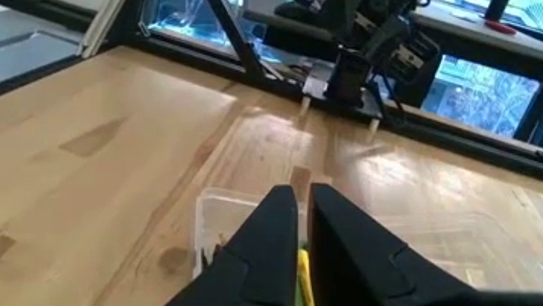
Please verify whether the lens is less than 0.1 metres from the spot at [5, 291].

no

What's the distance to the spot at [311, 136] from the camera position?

Approximately 654 millimetres.

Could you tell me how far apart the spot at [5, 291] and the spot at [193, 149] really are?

Around 262 millimetres, point to point.

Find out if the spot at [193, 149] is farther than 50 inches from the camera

no

